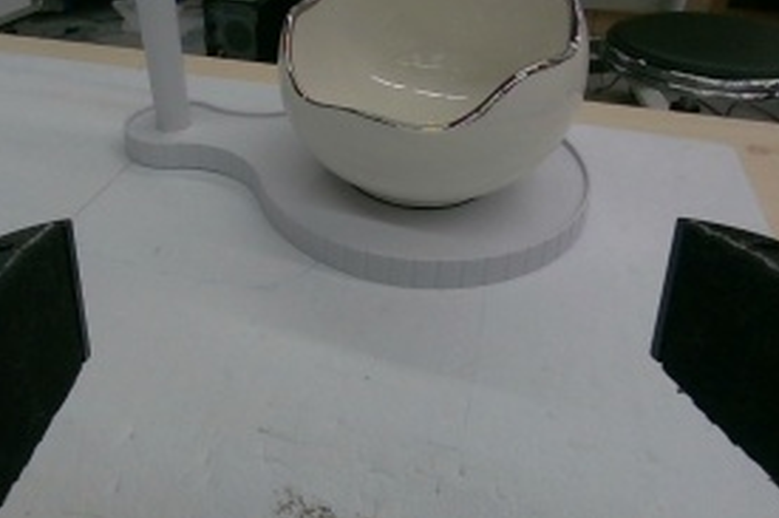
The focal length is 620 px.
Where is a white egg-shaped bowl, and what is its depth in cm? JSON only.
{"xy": [434, 55], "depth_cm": 31.5}
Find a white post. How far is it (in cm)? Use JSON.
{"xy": [168, 77], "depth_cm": 33.7}
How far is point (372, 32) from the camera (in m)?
0.313
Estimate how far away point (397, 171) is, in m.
0.248
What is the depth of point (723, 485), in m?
0.186
